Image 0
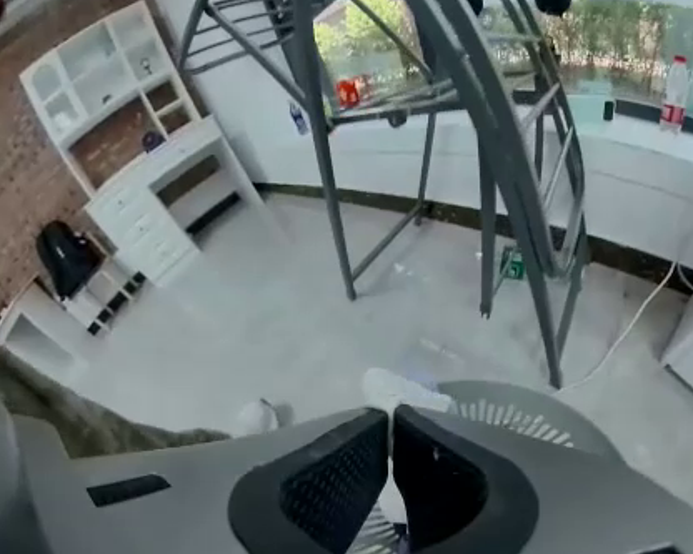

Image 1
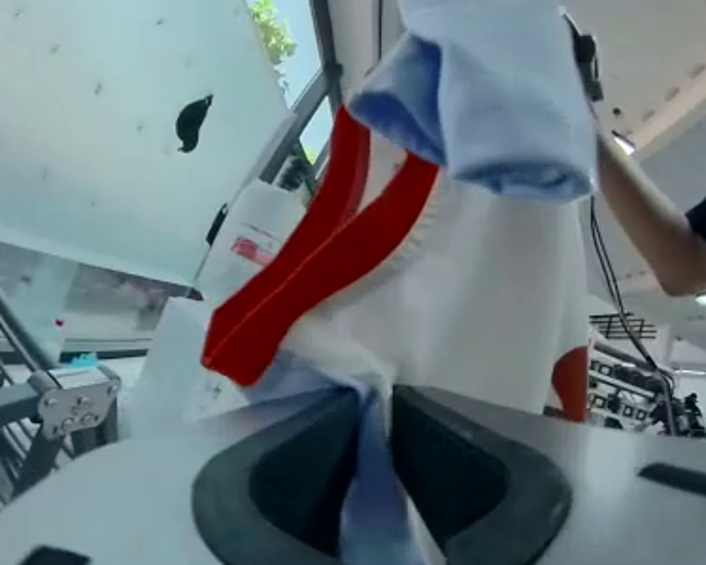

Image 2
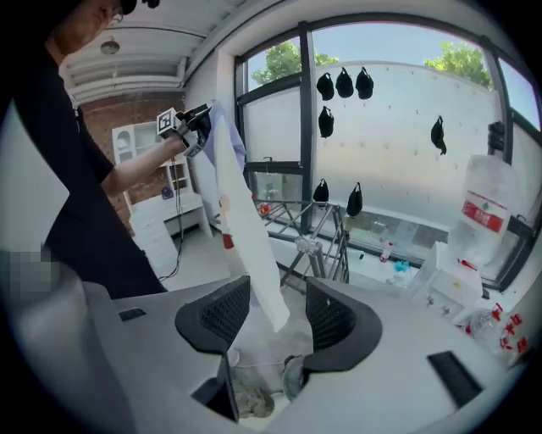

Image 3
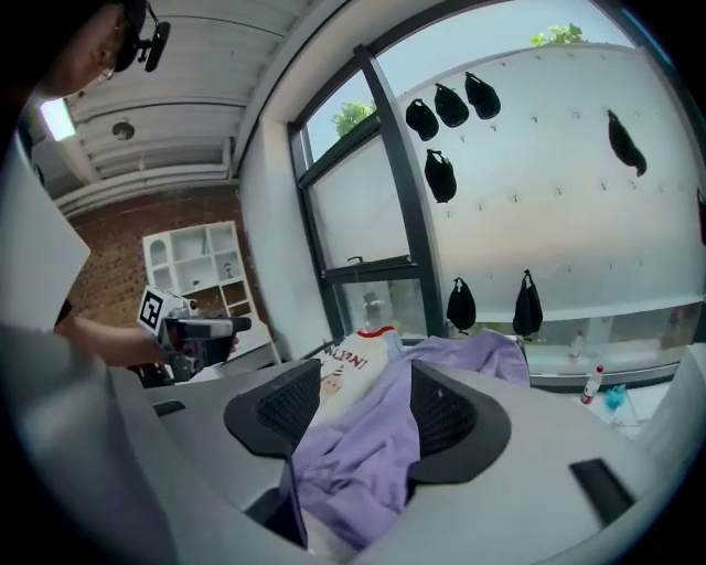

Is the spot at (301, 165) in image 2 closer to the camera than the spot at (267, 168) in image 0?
Yes.
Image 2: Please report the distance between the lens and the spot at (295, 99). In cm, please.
Roughly 91.3 centimeters.
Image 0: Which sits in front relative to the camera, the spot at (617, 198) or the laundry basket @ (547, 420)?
The laundry basket @ (547, 420).
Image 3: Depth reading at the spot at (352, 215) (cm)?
Roughly 104.1 centimeters.
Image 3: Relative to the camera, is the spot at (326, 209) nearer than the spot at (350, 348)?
No.
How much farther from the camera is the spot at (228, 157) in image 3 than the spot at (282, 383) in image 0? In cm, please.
59.9 centimeters.
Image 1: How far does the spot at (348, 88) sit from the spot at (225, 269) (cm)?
Roughly 188.8 centimeters.
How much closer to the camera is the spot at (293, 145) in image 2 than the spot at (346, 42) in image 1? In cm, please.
39.4 centimeters.
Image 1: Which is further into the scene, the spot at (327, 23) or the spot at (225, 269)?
The spot at (327, 23).
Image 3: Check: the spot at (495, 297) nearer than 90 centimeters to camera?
Yes.
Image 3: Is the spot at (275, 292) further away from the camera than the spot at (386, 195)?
Yes.
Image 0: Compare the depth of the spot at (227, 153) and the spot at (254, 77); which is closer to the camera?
The spot at (254, 77).
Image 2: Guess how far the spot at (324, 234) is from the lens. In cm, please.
Roughly 128.4 centimeters.
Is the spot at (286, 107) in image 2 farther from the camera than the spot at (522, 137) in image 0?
Yes.
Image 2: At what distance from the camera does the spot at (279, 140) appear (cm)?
Roughly 118.3 centimeters.
